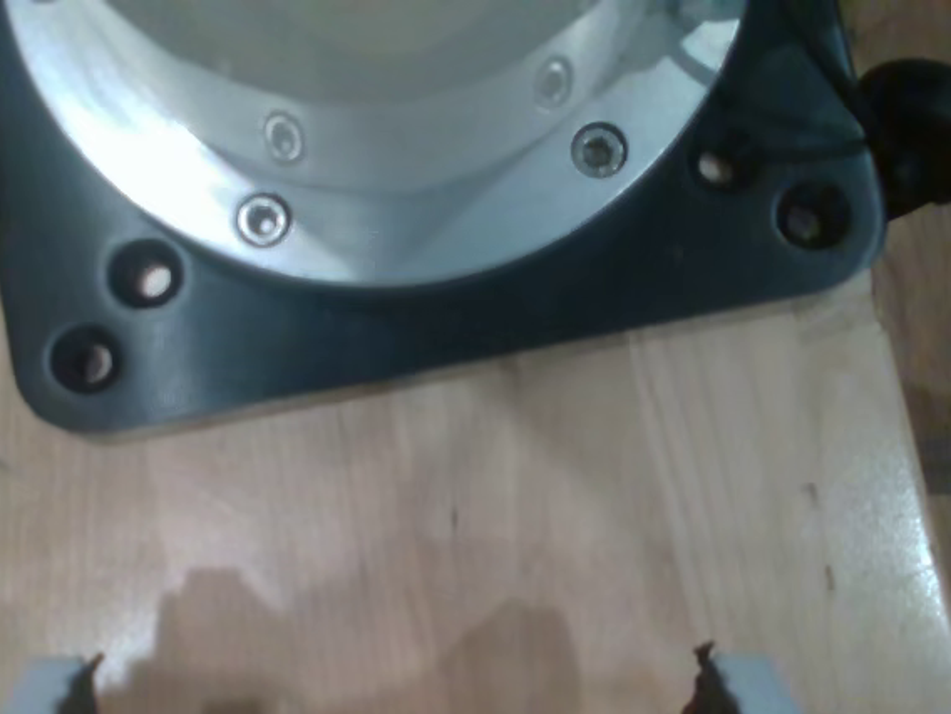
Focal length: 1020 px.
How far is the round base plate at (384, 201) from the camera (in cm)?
15.9
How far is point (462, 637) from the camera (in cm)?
17.0
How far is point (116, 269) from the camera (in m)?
0.172
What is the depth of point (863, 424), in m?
0.171
